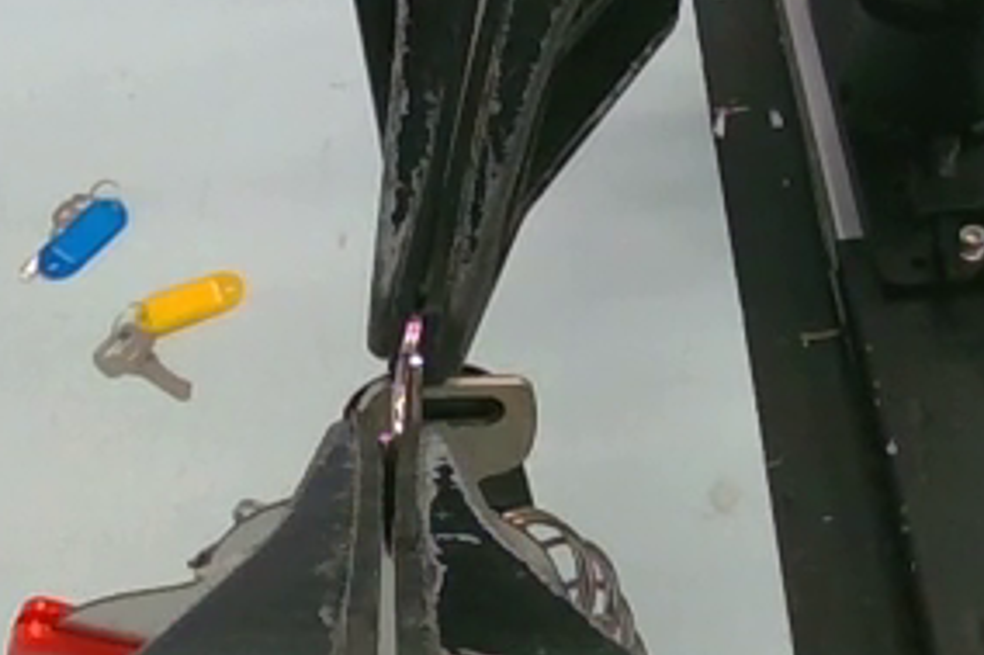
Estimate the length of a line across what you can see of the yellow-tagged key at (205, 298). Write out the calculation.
True span ≈ 4.9 cm
Edge pixels: (136, 323), (244, 284)
Apparent span = sqrt((244 - 136)^2 + (323 - 284)^2) = 115 px
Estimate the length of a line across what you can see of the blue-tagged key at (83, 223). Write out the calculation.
True span ≈ 5.6 cm
Edge pixels: (31, 276), (117, 190)
Apparent span = sqrt((117 - 31)^2 + (276 - 190)^2) = 122 px
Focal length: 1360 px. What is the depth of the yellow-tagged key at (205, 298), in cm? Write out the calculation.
Depth = focal length * true span / apparent span = 1360 * 4.9 / 115 = 57.9 cm
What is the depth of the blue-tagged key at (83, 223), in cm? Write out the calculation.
Depth = focal length * true span / apparent span = 1360 * 5.6 / 122 = 62.4 cm
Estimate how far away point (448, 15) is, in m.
0.158
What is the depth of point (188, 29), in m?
0.719
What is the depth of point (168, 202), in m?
0.632
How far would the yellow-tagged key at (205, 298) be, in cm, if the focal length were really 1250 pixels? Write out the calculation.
Depth = focal length * true span / apparent span = 1250 * 4.9 / 115 = 53.3 cm
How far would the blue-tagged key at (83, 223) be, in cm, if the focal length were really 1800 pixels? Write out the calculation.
Depth = focal length * true span / apparent span = 1800 * 5.6 / 122 = 82.6 cm
